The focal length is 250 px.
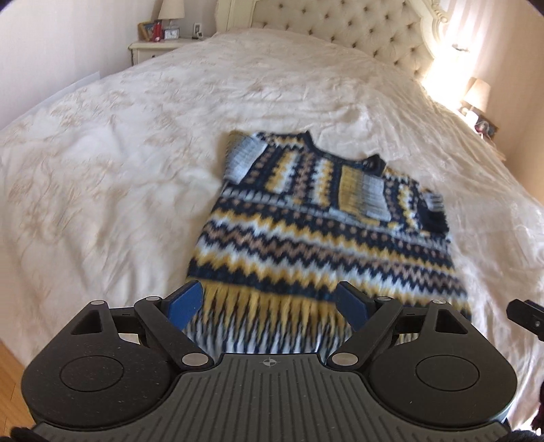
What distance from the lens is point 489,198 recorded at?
434 mm

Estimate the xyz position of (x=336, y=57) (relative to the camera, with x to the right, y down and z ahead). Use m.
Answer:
(0.311, -0.885, 1.063)

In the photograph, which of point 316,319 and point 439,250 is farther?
point 439,250

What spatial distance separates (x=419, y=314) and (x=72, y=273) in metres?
0.276

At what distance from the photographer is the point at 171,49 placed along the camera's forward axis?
1133 millimetres

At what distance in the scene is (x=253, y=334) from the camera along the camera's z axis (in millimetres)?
222

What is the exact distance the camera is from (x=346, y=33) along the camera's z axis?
1.177 metres

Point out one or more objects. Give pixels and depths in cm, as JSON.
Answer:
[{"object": "bed", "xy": [119, 153], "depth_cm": 31.5}, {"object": "headboard", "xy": [340, 30], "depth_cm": 116.9}]

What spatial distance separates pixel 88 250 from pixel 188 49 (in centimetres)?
90.0

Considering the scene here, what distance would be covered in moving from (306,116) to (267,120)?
0.114m

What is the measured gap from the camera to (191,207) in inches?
11.45

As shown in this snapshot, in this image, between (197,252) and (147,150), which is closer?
(197,252)

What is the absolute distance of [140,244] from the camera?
9.12 inches

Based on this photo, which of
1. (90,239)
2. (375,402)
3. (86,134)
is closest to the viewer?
(375,402)

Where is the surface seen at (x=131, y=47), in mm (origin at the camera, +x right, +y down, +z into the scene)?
(-898, -1130, 1082)

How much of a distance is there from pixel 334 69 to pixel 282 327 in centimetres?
115.4

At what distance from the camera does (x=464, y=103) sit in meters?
1.274

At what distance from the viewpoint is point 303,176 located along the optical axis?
38.4cm
